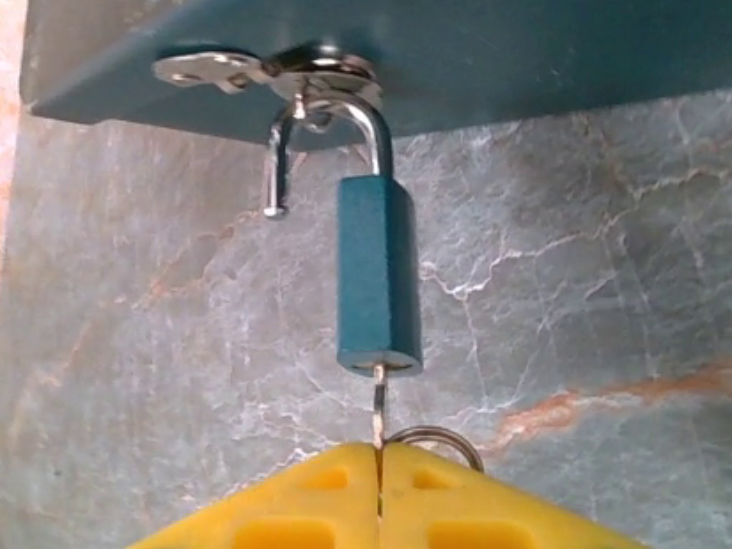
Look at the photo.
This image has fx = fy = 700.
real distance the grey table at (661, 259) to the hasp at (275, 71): 7 centimeters
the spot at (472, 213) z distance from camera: 15 centimeters
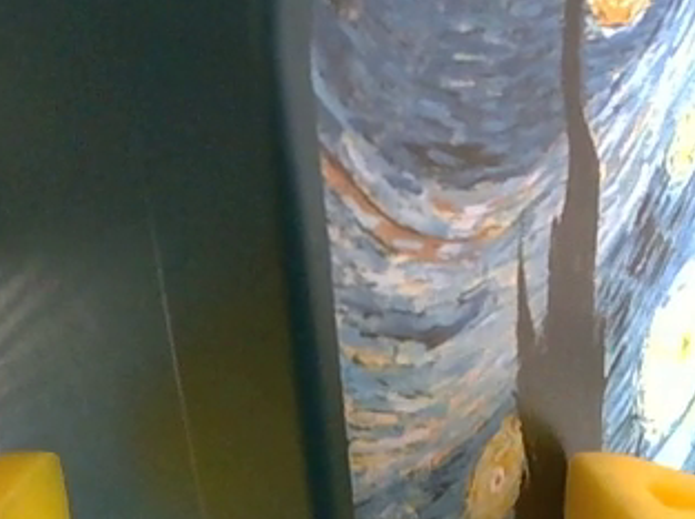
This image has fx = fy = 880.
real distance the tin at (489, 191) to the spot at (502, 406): 2 centimeters
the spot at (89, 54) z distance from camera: 6 centimeters
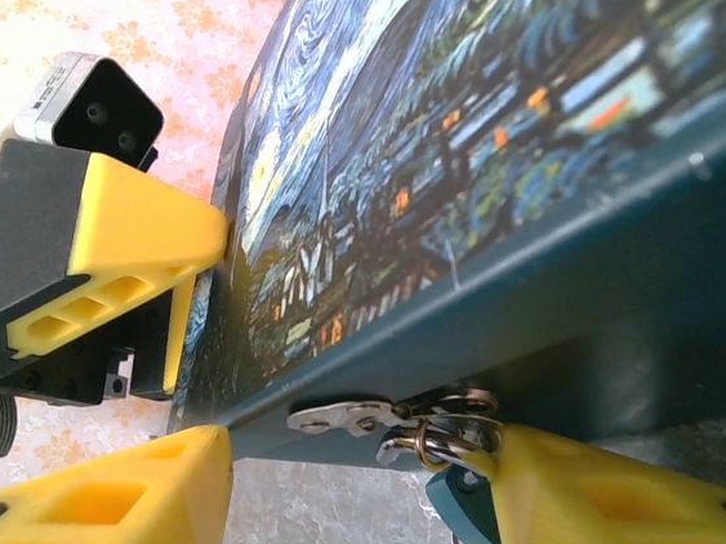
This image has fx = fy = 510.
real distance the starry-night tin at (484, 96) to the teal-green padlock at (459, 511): 9 centimeters
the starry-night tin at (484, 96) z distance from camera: 5 centimeters
